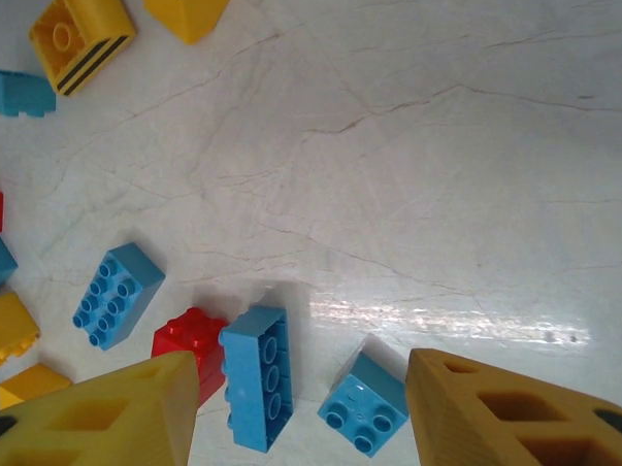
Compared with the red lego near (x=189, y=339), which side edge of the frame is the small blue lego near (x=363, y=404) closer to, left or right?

right

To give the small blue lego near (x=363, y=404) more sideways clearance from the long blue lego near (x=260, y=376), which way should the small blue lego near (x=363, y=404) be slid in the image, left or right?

right

